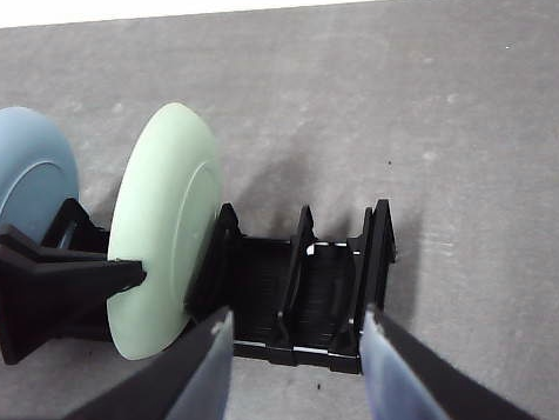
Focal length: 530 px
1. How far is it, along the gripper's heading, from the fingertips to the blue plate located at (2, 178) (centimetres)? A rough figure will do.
27 cm.
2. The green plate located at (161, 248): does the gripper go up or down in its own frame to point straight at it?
Down.
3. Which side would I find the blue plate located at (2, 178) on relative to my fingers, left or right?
Left.
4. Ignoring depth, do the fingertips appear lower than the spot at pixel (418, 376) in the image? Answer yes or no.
No.
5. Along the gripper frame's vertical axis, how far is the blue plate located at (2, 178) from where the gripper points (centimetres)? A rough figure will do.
Down 4 cm.
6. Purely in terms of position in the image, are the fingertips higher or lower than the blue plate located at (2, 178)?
Lower.
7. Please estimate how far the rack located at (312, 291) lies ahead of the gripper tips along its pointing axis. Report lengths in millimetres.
300 mm.
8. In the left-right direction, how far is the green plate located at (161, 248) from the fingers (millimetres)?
Left 86 mm.
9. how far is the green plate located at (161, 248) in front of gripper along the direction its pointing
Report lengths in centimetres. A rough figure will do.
19 cm.
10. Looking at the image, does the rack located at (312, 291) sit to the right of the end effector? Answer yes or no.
Yes.
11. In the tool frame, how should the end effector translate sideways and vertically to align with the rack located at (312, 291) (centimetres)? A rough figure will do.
Right 1 cm, then down 16 cm.
